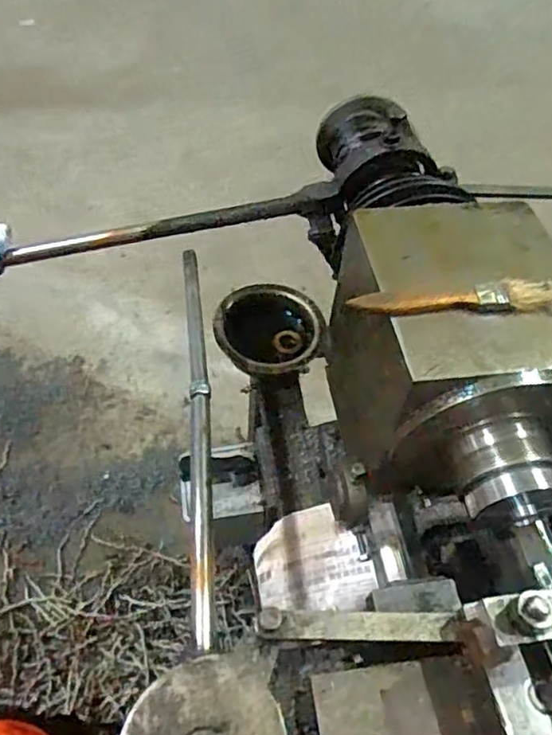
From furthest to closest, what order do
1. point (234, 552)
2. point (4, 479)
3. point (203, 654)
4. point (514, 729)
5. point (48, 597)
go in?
point (4, 479)
point (48, 597)
point (234, 552)
point (203, 654)
point (514, 729)

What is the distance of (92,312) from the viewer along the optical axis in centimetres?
173.9

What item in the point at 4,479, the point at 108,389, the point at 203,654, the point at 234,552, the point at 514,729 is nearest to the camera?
the point at 514,729

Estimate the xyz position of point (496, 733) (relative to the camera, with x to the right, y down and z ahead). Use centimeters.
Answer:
(13.5, 22.4, 38.0)

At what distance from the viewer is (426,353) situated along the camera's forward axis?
1.298 feet

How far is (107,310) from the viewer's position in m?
1.746

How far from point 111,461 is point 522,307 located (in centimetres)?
119.4

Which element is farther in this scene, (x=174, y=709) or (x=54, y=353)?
(x=54, y=353)

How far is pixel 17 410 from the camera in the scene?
1500 millimetres

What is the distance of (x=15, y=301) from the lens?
1713mm

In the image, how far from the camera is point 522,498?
0.398m

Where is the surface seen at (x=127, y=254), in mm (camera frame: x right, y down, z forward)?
(-458, -351, 1795)

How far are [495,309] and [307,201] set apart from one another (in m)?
0.260

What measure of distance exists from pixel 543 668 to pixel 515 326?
0.213 meters

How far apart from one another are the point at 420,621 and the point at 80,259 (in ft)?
5.299

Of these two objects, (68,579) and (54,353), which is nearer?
(68,579)

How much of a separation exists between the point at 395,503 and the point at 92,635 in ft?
2.909

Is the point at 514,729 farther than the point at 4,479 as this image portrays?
No

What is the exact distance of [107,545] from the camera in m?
1.322

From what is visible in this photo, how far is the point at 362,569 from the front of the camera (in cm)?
56.6

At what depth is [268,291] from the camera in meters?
0.760

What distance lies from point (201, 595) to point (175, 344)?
1320mm

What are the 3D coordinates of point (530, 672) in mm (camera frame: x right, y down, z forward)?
(154, 184, 372)
